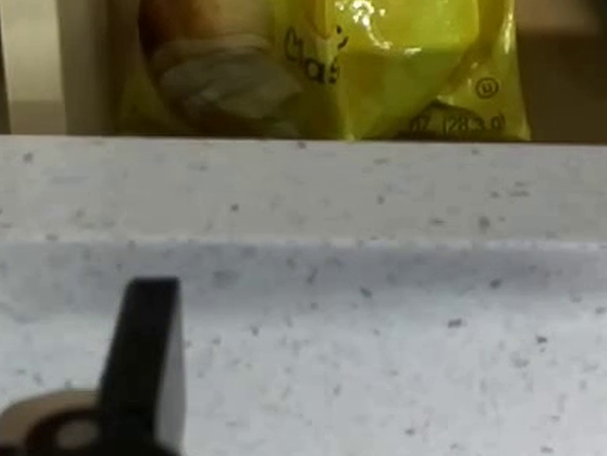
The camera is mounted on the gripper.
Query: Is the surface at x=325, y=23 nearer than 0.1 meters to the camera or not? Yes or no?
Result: No.
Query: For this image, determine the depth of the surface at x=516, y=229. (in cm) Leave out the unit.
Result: 20.1
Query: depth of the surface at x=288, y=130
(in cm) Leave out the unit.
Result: 31.2
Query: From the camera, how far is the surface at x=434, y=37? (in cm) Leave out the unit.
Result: 31.3
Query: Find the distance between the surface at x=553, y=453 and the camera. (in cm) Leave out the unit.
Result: 22.5
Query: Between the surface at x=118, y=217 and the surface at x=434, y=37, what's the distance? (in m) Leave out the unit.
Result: 0.142
